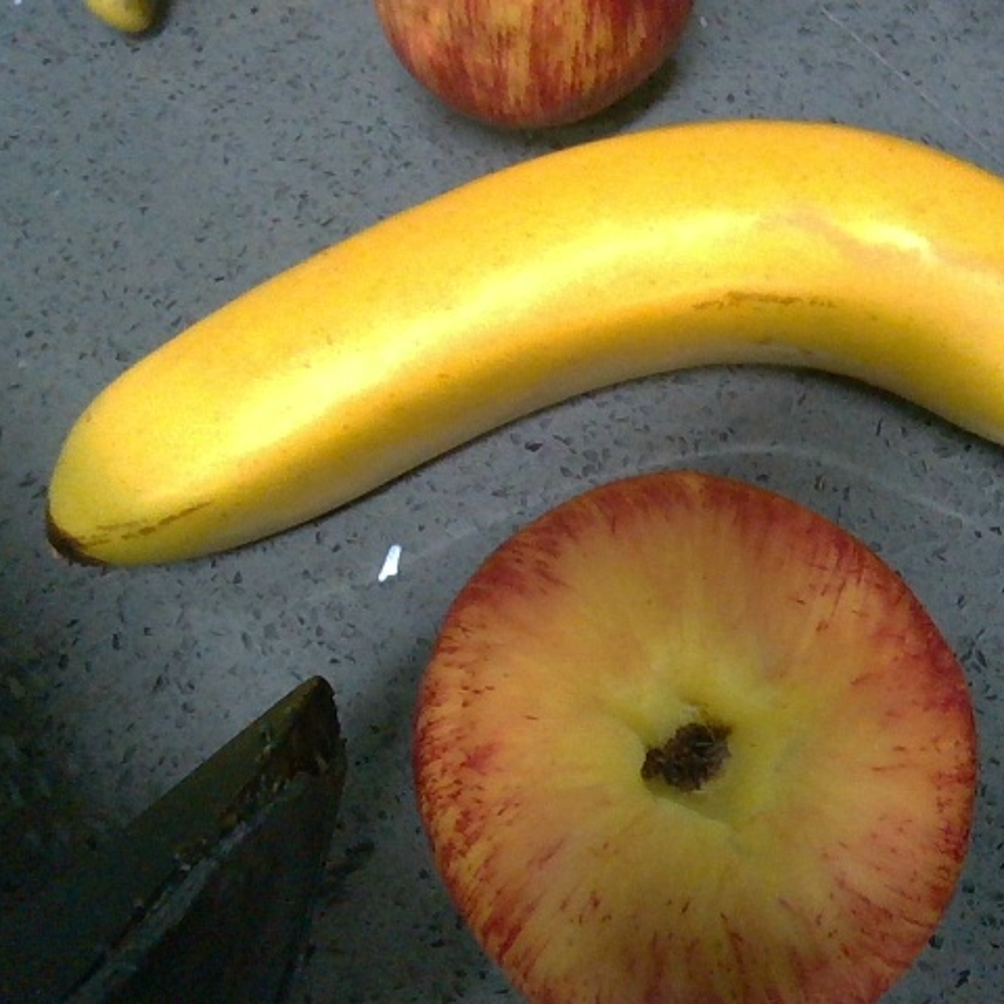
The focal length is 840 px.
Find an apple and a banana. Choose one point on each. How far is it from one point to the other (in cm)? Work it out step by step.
Apple: at (695, 733), depth ~ 8.5 cm
Banana: at (854, 252), depth ~ 12.7 cm
Difference across the image ~ 6.9 cm
Depth difference = 12.7 - 8.5 = 4.2 cm
Straight-line distance = sqrt(difference across the image**2 + depth difference**2) = sqrt(6.9**2 + 4.2**2) = 8.1 cm
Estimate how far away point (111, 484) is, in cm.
12.9
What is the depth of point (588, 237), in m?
0.128
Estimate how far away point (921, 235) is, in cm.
12.6
